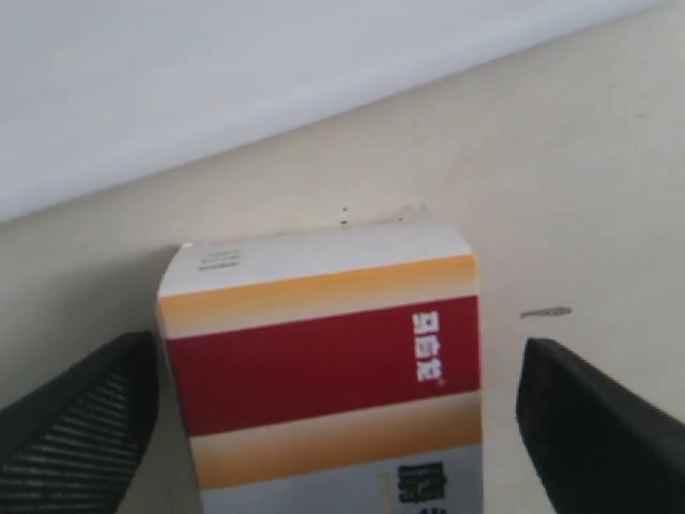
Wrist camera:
Checking: how far is the point at [489, 232] from my camera right now? No need to be exact. 13 cm
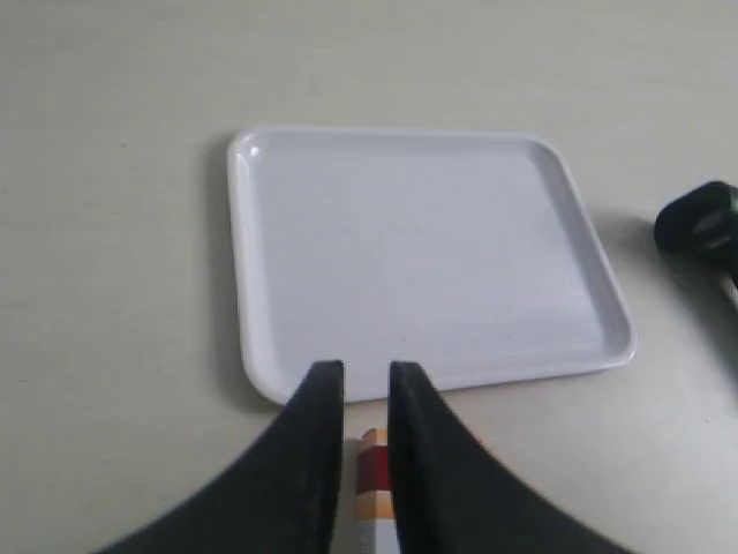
Checking: how far is the point at [648, 36] from my camera right now? No need to be exact. 60 cm
